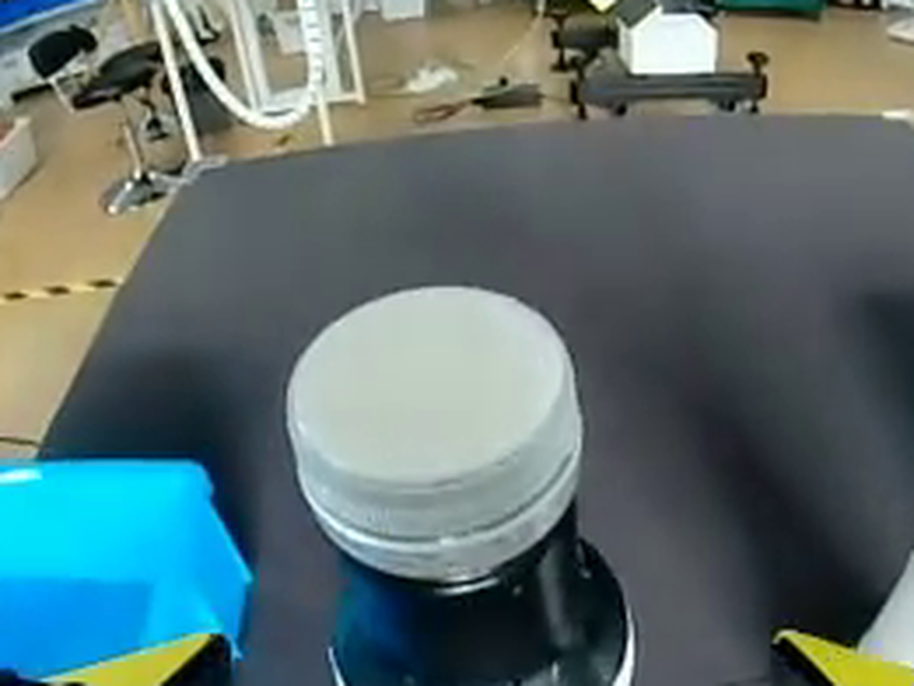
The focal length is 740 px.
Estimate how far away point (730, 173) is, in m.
0.54
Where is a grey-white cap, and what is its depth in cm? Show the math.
Position in the image: (428, 407)
Edge pixels: (292, 434), (579, 434)
Size in pixels = 579 - 292 = 287 px
True size: about 3.6 cm
Distance = focal length * true size / size in pixels = 740 * 3.6 / 287 = 9.3 cm
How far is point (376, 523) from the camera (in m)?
0.09
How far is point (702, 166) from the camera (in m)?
0.55
